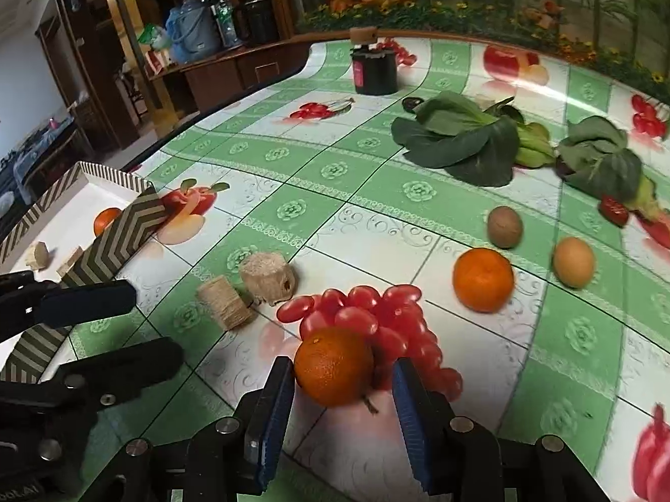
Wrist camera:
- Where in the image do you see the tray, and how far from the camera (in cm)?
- <126, 232>, 19.6 centimetres
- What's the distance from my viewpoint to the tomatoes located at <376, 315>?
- 14.9 centimetres.
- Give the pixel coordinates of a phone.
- Not in view.
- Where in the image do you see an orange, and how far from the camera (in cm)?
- <333, 365>, 10.5 centimetres
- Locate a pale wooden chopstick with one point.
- Not found.
